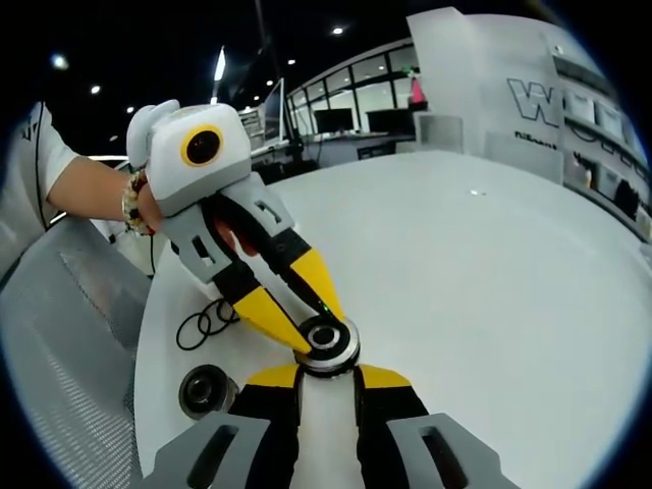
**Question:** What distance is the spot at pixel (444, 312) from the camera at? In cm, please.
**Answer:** 14.5cm.

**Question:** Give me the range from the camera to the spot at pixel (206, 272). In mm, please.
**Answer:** 112mm.

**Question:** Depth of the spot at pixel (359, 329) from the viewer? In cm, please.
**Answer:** 14.9cm.

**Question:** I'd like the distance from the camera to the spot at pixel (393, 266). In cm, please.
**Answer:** 20.2cm.

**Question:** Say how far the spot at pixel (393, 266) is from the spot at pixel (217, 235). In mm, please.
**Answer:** 156mm.

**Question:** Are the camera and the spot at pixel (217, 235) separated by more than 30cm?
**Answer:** No.

